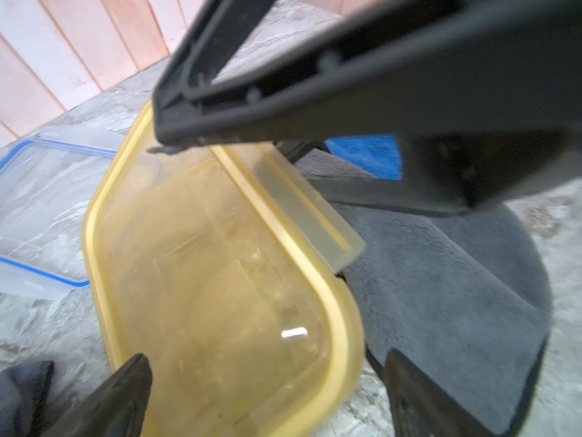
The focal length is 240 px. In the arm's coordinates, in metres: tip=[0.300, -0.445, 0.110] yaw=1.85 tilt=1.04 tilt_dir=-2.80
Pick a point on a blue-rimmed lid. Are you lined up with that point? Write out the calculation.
Blue-rimmed lid: at (16, 220)
Going straight down, the gripper lands at: (282, 375)
Offset right in the image ~ -0.294 m
Offset up in the image ~ 0.143 m
Image right, in the arm's axes = (cos(yaw), sin(yaw)) = (cos(1.85), sin(1.85)) = (-0.276, 0.961)
Image up, in the arm's axes = (-sin(yaw), cos(yaw)) = (-0.961, -0.276)
Move = offset right * image right + offset up * image up = -0.294 * (-0.276, 0.961) + 0.143 * (-0.961, -0.276) = (-0.056, -0.322) m
Target = tip + move = (0.300, -0.445) + (-0.056, -0.322) = (0.244, -0.767) m
Length of the move = sqrt((-0.056)**2 + (-0.322)**2) = 0.327 m
Lined up (within 0.02 m)? 0.327 >= 0.02, so no
